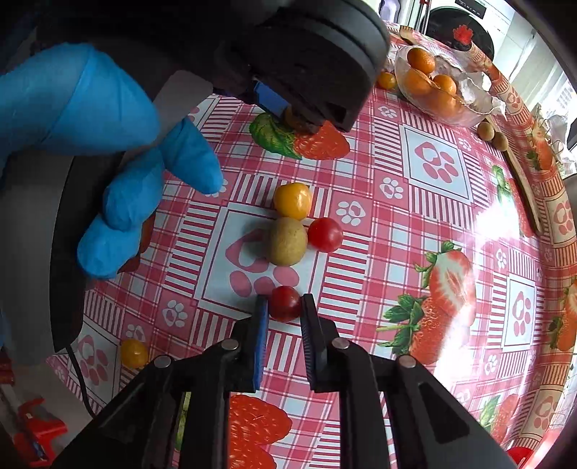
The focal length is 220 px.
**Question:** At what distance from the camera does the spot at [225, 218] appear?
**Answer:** around 14.5 cm

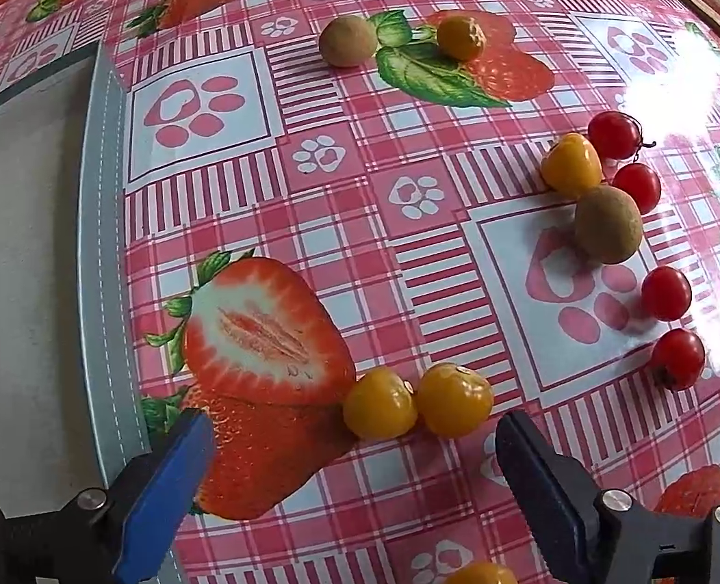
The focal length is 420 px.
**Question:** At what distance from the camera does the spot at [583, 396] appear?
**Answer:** around 12.2 cm

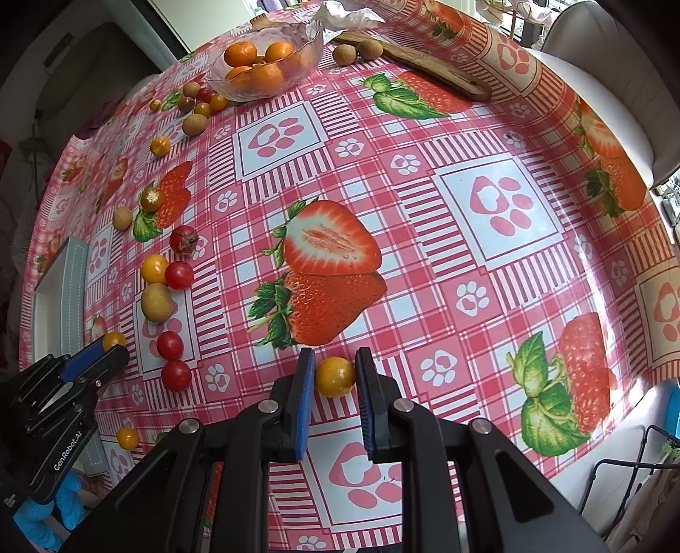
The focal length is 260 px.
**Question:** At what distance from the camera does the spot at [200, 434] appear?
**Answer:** around 6.0 cm

